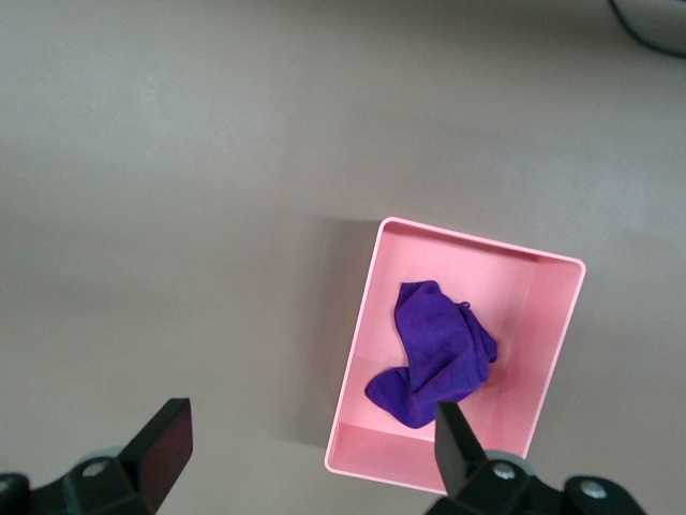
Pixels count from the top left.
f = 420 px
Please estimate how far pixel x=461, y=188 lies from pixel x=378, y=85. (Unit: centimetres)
Close to 17.3 centimeters.
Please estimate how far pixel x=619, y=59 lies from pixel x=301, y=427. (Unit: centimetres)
Close to 66.2 centimeters.
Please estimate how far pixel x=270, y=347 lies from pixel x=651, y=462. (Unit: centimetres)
Close to 59.5 centimeters.
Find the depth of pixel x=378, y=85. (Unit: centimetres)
Estimated at 53.5 centimeters.
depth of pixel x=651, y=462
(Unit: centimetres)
It's 61.8 centimeters away.
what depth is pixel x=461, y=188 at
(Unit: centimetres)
Estimated at 55.6 centimeters.
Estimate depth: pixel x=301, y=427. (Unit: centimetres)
61.6 centimeters, roughly.
